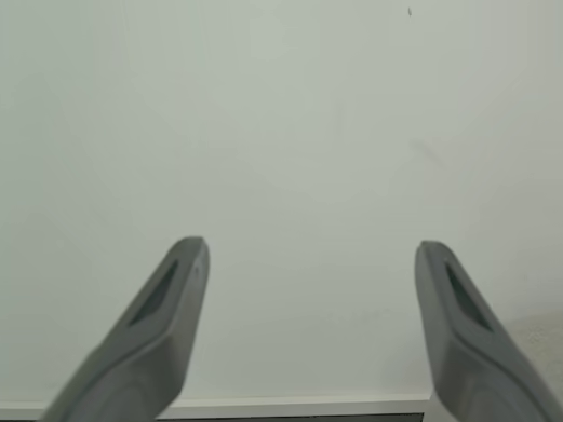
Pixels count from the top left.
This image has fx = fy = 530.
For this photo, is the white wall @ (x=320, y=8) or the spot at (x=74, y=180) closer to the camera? white wall @ (x=320, y=8)
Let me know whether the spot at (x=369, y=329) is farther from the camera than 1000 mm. No.
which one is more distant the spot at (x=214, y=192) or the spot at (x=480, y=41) spot at (x=214, y=192)
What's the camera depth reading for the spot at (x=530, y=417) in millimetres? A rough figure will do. 67
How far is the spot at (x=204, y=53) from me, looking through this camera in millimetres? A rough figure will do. 618
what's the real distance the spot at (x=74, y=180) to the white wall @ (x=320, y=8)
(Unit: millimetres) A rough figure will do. 373
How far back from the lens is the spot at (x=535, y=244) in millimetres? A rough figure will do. 651
